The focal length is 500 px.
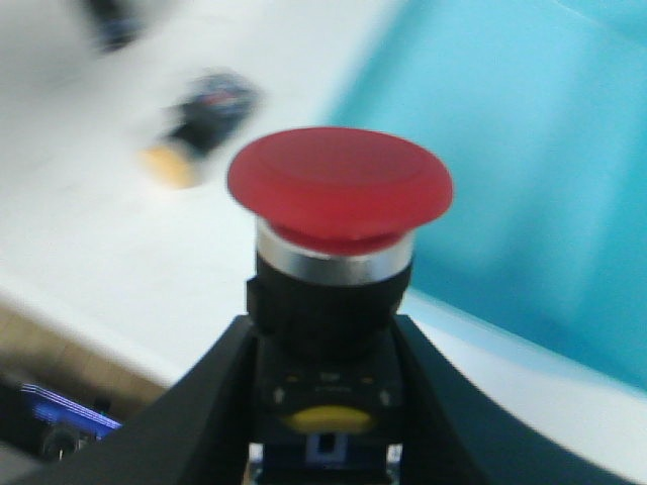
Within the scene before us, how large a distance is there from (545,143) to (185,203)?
0.910ft

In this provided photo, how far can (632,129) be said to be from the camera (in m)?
0.378

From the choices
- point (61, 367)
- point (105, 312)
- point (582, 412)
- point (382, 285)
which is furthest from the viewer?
point (61, 367)

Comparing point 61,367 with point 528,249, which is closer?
point 528,249

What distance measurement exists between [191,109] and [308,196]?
0.275 meters

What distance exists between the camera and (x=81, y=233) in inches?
13.23

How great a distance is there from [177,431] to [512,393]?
337mm

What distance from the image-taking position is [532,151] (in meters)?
0.388

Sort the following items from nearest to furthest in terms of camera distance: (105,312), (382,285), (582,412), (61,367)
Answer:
(382,285), (105,312), (582,412), (61,367)

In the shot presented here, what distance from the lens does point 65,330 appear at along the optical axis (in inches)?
12.81

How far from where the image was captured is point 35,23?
1.180 feet

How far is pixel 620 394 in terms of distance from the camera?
36.4 centimetres

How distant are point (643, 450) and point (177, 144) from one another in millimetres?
391

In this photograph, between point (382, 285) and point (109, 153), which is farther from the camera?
point (109, 153)

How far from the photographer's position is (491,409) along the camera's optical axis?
0.077m

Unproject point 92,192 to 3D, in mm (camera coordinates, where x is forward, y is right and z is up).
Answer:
(342, -156, 26)

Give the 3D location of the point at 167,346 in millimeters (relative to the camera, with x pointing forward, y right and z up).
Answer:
(330, -101, -76)

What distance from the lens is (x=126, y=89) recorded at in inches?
14.17

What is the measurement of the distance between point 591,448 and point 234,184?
372 mm

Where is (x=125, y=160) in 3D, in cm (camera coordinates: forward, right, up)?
(35.0, -13.6, 4.9)

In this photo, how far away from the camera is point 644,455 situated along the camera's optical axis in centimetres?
35.6
